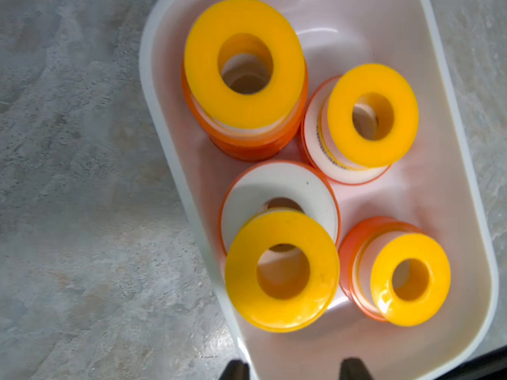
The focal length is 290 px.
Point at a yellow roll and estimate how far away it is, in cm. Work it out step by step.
Pixel: (283, 303)
Opposite edges: (249, 322), (314, 220)
Apparent size = sqrt((314 - 249)**2 + (322 - 220)**2) = 121 px
Physical size ~ 5.7 cm
Distance from the camera = focal length * physical size / apparent size = 290 * 5.7 / 121 = 13.7 cm
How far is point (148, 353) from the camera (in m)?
0.21
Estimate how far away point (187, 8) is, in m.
0.15
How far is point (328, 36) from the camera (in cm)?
21.9
